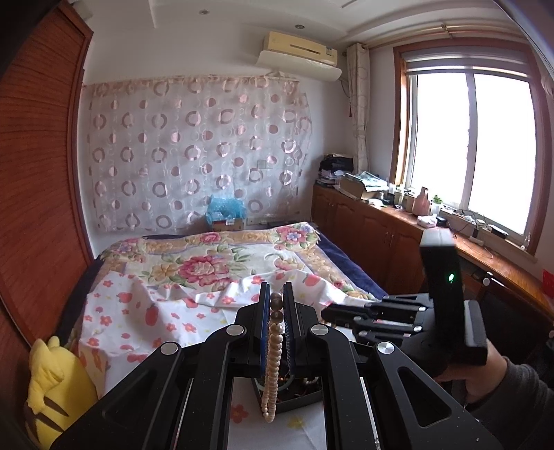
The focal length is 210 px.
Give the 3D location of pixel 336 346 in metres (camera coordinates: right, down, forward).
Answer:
(0.021, 0.040, 0.067)

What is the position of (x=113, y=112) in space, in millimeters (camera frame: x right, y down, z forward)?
(-1494, -1125, 1261)

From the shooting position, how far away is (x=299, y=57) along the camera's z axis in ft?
4.980

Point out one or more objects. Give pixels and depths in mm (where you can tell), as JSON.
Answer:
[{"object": "dark box", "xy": [294, 402], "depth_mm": 236}, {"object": "bead strand", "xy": [271, 367]}]

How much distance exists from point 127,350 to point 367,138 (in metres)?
2.504

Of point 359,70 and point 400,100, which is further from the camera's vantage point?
point 359,70

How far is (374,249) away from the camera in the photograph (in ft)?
5.306

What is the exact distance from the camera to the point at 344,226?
195.4 cm

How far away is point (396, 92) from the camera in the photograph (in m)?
1.471

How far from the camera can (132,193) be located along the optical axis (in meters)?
1.652

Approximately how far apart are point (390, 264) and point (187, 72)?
7.969ft

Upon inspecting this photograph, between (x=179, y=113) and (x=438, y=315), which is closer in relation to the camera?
(x=438, y=315)

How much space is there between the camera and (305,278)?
936 millimetres

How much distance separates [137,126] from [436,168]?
2.730 m

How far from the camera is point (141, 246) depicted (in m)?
1.154

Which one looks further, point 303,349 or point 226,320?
point 226,320

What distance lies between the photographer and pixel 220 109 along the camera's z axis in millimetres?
1676

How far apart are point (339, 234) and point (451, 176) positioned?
1235 mm
